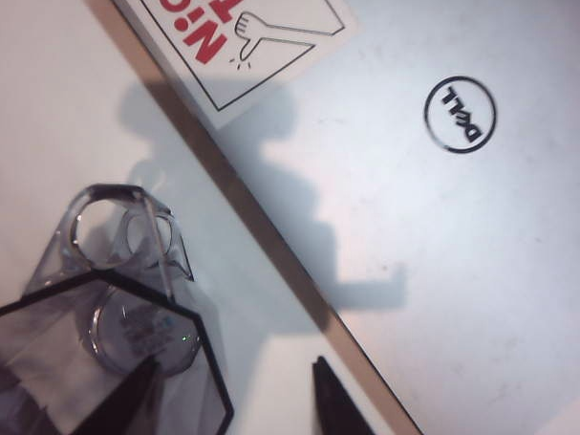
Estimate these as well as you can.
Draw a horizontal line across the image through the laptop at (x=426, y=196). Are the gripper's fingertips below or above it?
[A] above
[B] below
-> [B]
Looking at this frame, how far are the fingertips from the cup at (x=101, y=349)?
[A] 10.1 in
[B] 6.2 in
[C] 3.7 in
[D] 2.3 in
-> [B]
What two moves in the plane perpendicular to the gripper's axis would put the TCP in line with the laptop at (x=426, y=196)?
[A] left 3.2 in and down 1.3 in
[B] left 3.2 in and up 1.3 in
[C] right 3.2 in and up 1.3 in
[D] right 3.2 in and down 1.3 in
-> [D]
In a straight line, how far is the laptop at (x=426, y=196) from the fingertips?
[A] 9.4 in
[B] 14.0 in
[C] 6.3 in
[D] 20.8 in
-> [C]
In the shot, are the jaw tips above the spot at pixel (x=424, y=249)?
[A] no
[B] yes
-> [A]
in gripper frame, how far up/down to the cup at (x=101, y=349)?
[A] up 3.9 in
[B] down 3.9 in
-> [B]
